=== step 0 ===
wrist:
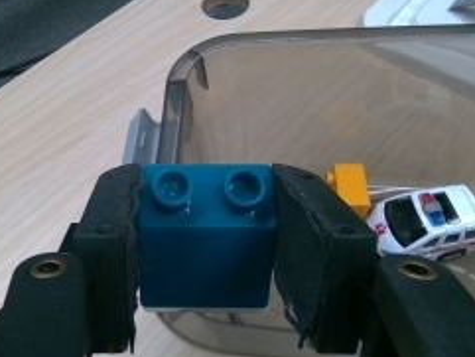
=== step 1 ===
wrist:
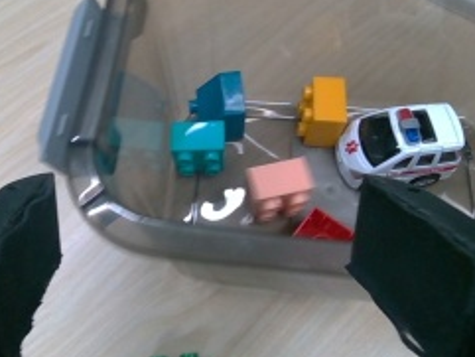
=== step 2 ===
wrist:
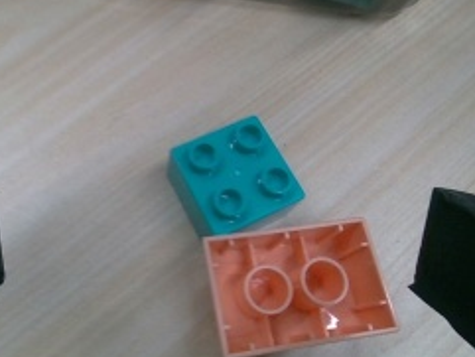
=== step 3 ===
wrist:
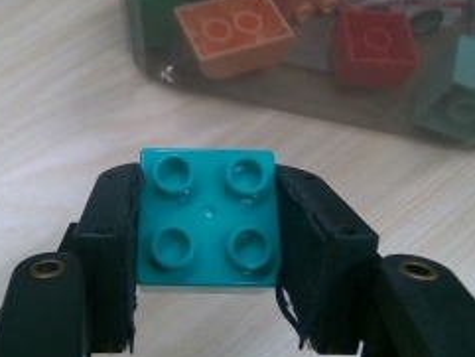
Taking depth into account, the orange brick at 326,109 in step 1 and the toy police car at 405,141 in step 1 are 4.6 cm apart.
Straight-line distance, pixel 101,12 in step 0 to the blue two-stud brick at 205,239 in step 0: 152.3 cm.
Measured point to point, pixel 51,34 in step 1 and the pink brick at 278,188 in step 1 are 23.0 cm apart.
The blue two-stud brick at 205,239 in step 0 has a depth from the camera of 10.2 cm.
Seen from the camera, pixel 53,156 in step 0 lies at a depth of 35.1 cm.
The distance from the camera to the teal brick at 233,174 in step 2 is 13.3 cm.
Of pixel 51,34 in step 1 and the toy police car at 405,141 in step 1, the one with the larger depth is pixel 51,34 in step 1.
